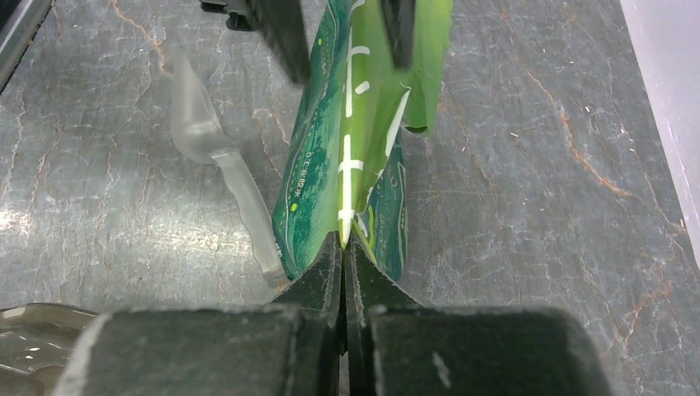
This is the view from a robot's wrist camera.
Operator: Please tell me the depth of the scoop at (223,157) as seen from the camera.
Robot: ~30.4cm.
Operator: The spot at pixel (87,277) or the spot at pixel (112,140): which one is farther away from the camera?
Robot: The spot at pixel (112,140).
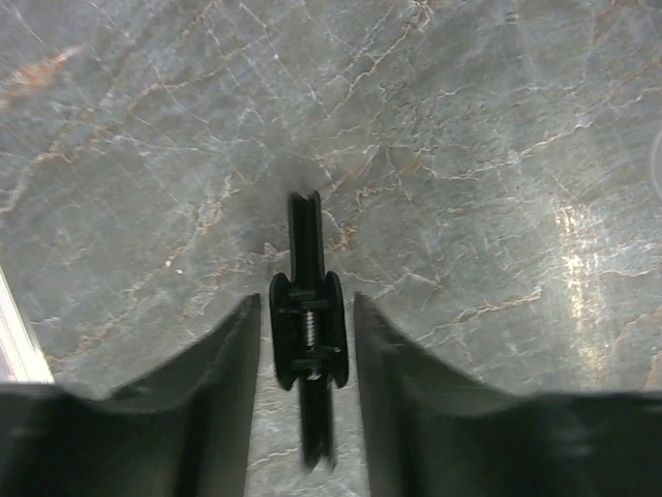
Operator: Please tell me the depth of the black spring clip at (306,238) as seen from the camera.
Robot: ~16.2cm.
